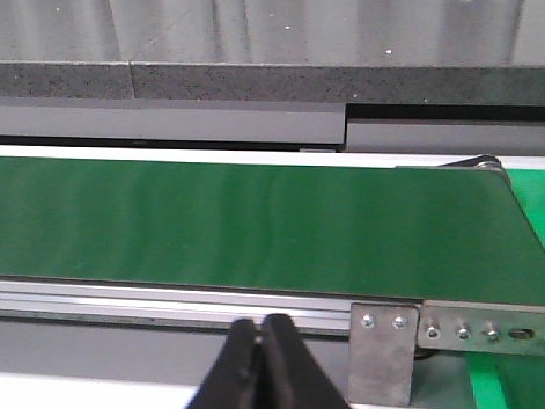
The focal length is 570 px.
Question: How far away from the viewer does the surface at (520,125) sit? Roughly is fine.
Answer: Its depth is about 58 centimeters.

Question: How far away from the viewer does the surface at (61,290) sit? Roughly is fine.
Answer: Its depth is about 31 centimeters.

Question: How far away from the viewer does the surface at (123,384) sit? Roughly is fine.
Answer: Its depth is about 33 centimeters.

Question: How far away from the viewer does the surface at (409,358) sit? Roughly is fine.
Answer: Its depth is about 30 centimeters.

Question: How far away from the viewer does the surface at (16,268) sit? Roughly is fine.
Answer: Its depth is about 31 centimeters.

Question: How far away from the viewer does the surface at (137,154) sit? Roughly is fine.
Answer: Its depth is about 61 centimeters.

